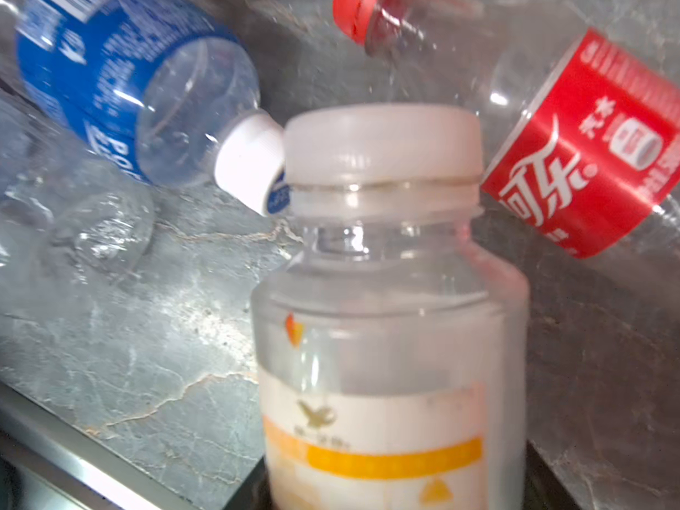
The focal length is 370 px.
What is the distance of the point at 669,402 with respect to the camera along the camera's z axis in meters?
0.147

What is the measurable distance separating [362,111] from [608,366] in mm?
163

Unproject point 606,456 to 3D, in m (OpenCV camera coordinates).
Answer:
(0.120, 0.085, 0.152)

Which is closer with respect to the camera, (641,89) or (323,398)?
(323,398)

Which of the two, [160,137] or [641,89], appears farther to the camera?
[160,137]

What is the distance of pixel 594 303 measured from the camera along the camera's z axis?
0.505 ft

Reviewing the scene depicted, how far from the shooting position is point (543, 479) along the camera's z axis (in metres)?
0.071

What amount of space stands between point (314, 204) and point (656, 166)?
3.97 inches

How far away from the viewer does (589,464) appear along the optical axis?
15.4cm

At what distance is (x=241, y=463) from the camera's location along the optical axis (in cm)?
18.3

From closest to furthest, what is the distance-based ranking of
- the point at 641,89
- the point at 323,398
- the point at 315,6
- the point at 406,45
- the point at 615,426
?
the point at 323,398, the point at 641,89, the point at 406,45, the point at 615,426, the point at 315,6

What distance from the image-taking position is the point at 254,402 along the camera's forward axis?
18.2cm

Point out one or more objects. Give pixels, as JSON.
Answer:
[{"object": "white-capped bottle", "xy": [387, 330]}]

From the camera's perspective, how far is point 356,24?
136 mm

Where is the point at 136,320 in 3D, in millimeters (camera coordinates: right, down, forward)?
(-93, 29, 192)

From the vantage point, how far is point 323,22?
179 millimetres

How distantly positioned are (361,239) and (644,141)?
3.67 inches

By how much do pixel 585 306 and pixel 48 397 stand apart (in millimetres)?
254
